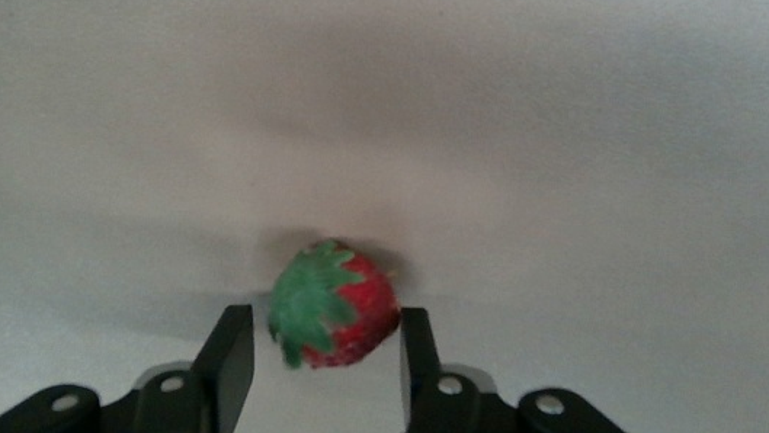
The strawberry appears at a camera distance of 5 in.
